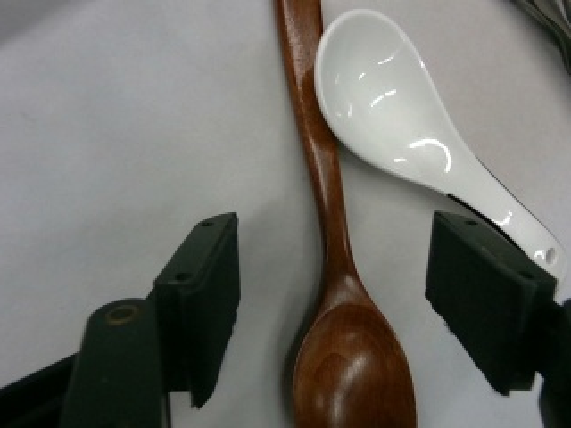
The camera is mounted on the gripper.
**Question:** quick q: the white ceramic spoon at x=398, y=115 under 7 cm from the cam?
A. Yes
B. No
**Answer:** B.

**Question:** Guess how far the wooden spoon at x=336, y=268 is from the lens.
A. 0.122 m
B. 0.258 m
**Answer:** A.

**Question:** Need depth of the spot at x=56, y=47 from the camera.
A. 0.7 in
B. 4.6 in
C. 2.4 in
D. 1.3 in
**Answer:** B.

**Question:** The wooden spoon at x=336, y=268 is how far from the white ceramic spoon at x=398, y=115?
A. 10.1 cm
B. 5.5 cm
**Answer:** B.

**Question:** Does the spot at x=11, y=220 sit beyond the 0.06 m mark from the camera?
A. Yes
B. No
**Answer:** A.

